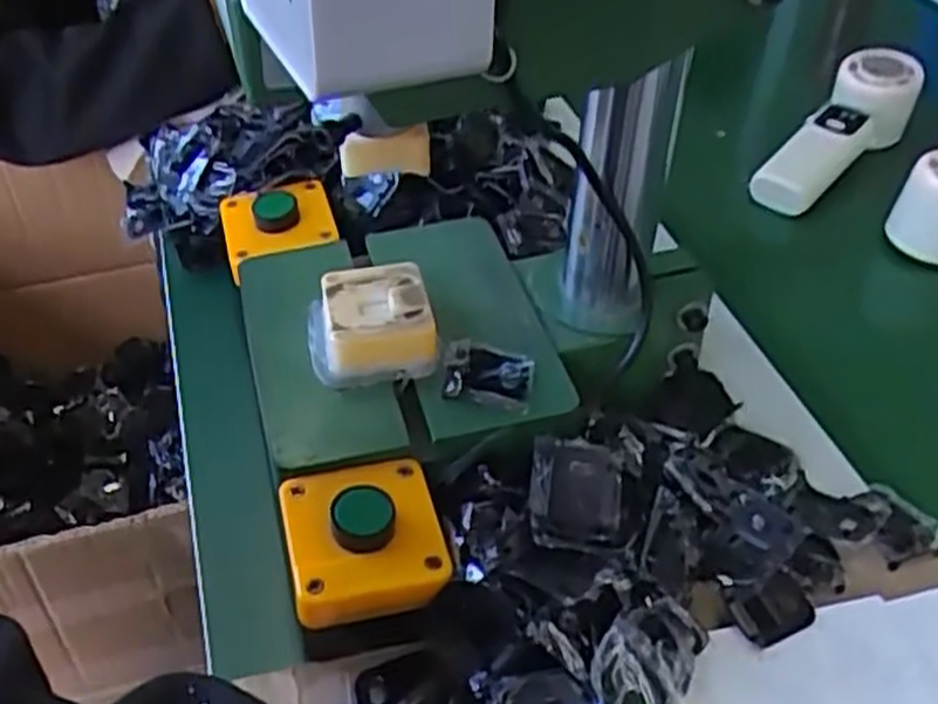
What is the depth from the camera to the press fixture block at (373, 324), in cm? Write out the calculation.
Edges: (307, 324), (436, 324)
True span across the line of sight ≈ 6.9 cm
Apparent span = 436 - 307 = 129 px
Focal length ≈ 920 px
Depth = focal length * true span / apparent span = 920 * 6.9 / 129 = 49.2 cm
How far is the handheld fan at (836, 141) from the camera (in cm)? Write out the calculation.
Edges: (907, 53), (782, 214)
True span across the line of sight ≈ 15.0 cm
Apparent span = sqrt((907 - 782)^2 + (214 - 53)^2) = 204 px
Depth = focal length * true span / apparent span = 920 * 15.0 / 204 = 67.6 cm
